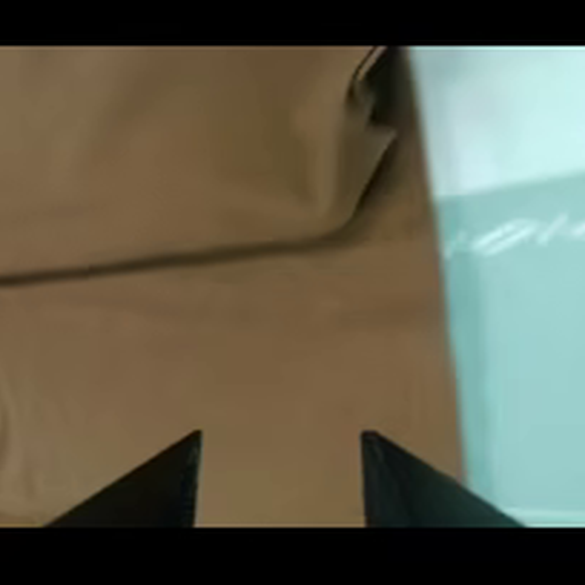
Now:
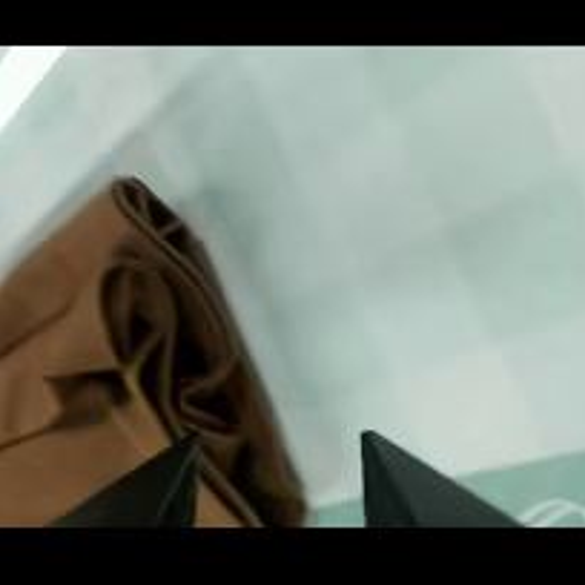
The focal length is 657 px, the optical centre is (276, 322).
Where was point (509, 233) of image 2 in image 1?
out of view
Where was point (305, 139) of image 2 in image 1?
out of view
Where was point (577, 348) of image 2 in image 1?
out of view
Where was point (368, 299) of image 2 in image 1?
out of view
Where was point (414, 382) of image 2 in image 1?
out of view
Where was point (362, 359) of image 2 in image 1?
out of view
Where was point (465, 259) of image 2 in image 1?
out of view
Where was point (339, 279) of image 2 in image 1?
out of view
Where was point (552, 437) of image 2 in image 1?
out of view
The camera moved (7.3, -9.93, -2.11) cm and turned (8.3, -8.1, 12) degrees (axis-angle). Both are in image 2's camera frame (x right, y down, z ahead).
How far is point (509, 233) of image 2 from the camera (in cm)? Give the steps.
Match in image 1: out of view, so can't triangulate
Depth ≈ 19.3 cm
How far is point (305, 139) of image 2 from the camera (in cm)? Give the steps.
Match in image 1: out of view, so can't triangulate
Depth ≈ 22.1 cm
